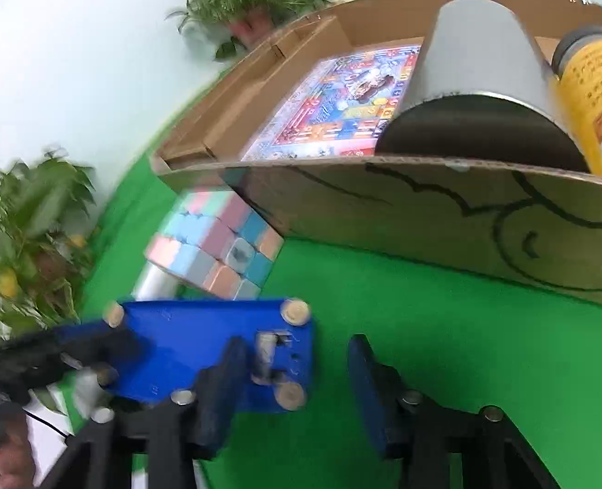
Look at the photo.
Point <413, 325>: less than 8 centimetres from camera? Nope.
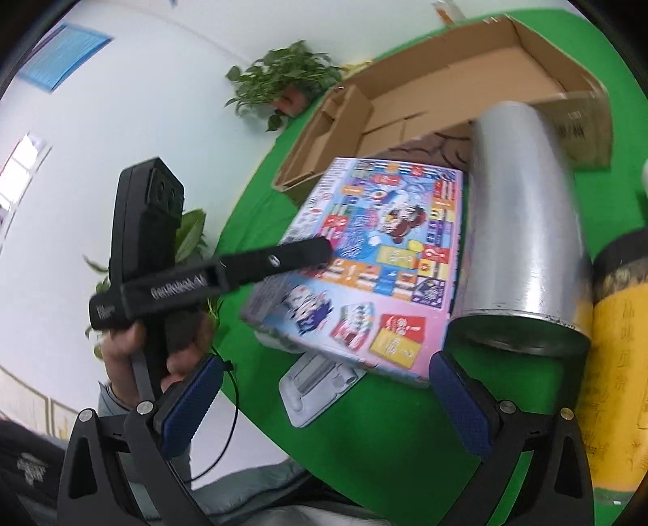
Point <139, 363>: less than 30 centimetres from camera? Yep.
